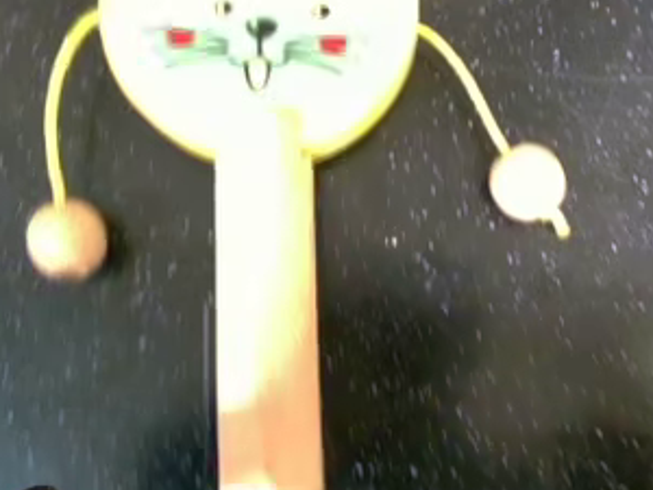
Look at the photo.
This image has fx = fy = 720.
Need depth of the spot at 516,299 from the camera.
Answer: about 11.9 cm
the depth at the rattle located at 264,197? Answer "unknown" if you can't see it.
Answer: about 10.1 cm
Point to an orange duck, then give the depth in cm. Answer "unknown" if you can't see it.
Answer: unknown
